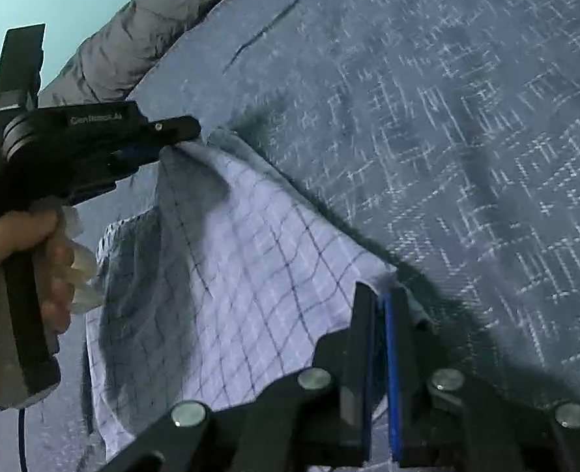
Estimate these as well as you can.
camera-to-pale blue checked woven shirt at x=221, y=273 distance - 221 mm
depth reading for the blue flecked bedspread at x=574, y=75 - 117 mm
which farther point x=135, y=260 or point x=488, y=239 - point x=135, y=260
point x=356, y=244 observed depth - 153 mm
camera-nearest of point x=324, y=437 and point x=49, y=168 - point x=324, y=437
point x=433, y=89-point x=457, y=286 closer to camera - point x=457, y=286
